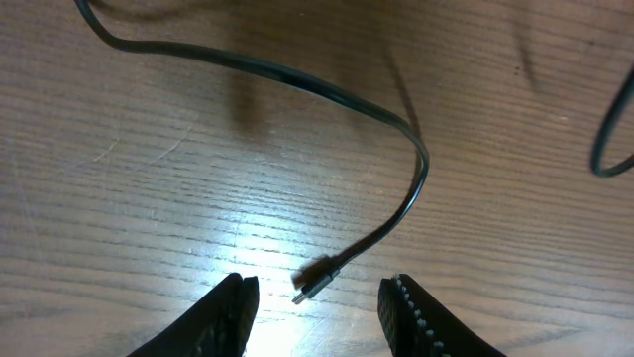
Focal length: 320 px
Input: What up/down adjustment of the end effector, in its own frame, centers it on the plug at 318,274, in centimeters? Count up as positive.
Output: -4.5
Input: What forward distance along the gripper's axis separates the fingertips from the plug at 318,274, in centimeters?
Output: 5.7
